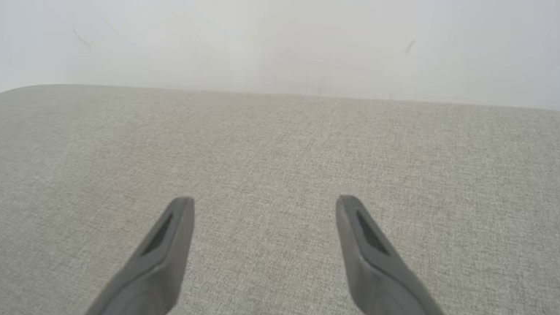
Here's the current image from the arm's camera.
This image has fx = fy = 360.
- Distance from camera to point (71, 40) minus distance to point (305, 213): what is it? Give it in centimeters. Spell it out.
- forty-three centimetres
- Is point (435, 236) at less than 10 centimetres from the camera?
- nope
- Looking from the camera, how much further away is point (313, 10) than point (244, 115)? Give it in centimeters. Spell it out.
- twelve centimetres
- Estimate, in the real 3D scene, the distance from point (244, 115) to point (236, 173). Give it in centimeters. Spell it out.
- ten centimetres
